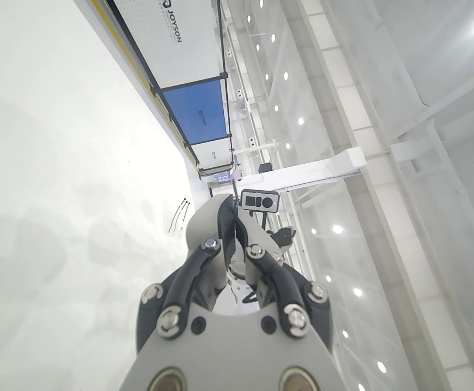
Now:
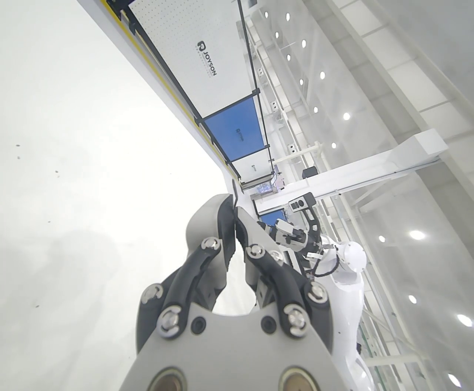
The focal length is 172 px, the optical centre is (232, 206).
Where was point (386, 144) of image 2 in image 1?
[327, 153]
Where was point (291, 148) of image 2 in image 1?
[251, 141]
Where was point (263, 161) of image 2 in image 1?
[223, 150]
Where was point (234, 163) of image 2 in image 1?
[193, 146]
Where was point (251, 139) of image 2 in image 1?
[213, 125]
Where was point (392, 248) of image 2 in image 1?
[320, 239]
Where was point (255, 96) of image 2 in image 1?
[222, 80]
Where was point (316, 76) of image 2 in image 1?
[280, 74]
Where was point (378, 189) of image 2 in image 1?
[315, 189]
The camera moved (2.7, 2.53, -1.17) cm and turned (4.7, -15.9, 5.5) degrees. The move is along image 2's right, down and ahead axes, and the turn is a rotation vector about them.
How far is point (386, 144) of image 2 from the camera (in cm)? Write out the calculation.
Same point in image 1: (327, 153)
Lens distortion: too large to triangulate
Depth ≈ 298.5 cm
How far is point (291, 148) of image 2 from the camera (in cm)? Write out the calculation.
Same point in image 1: (251, 141)
Lens distortion: small
Without the rotation = (251, 141) rotated by (-4.7, 15.9, -5.5) degrees = (295, 149)
Parallax in x = 295 - 291 = 4 px, too small to triangulate
Depth ≈ 485.9 cm
